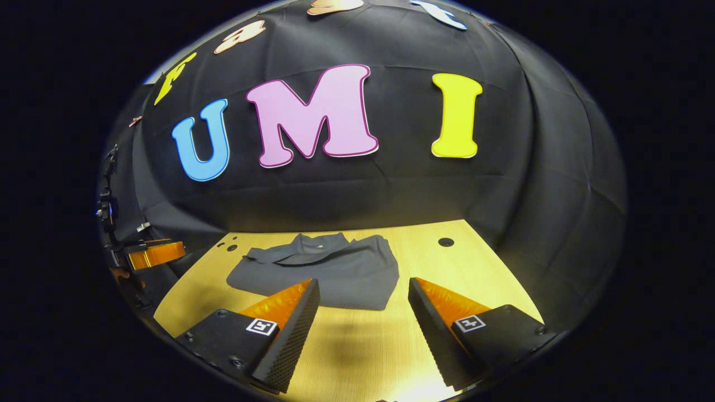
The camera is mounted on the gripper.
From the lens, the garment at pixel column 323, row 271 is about 18.4 inches away.
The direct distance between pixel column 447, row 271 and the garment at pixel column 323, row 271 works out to 13.3 inches.
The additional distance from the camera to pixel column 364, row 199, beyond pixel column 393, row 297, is 8.3 inches.
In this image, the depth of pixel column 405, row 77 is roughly 13.6 inches.
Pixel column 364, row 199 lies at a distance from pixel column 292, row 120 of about 13.6 inches.
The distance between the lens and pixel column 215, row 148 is 16.3 inches.
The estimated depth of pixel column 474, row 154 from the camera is 18.1 inches.
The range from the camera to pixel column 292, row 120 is 16.1 inches.
